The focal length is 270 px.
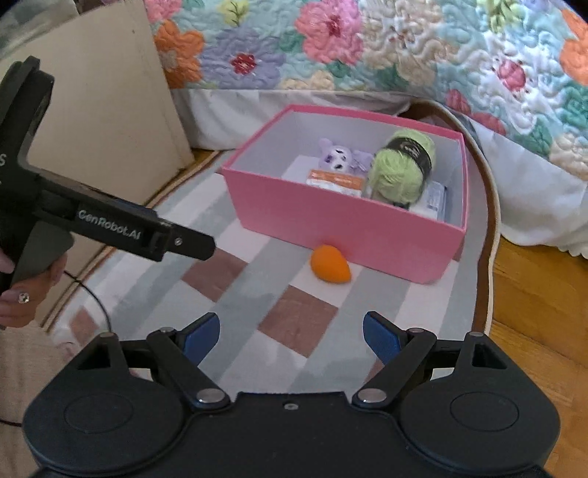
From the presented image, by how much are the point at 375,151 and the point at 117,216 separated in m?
0.390

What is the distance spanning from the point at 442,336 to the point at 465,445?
0.273 m

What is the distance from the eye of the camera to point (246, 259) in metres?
0.358

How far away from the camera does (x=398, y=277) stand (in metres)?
0.318

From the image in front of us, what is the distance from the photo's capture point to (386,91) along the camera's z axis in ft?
1.220

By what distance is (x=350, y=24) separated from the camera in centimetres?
29.6

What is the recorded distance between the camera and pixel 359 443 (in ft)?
0.143

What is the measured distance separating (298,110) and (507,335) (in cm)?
45.4

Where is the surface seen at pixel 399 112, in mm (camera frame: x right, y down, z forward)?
(189, -247, 400)

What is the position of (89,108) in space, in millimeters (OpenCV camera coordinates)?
(-306, -225, 288)

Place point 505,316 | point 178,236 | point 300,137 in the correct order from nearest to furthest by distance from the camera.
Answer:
point 178,236 → point 505,316 → point 300,137

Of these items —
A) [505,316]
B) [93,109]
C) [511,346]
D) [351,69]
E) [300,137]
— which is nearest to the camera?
[511,346]

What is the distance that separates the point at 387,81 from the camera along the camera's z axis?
34.8cm

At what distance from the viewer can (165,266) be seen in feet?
1.206

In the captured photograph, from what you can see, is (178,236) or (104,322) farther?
(104,322)

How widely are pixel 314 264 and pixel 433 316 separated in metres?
0.154

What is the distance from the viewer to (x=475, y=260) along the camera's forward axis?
0.316m

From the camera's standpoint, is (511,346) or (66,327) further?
(66,327)

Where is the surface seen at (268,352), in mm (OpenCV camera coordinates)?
(-23, 103, 282)

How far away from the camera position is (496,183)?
11.85 inches

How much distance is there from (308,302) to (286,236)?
0.096 m

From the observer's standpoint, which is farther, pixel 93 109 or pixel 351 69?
pixel 351 69

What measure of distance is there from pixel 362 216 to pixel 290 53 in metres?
0.360
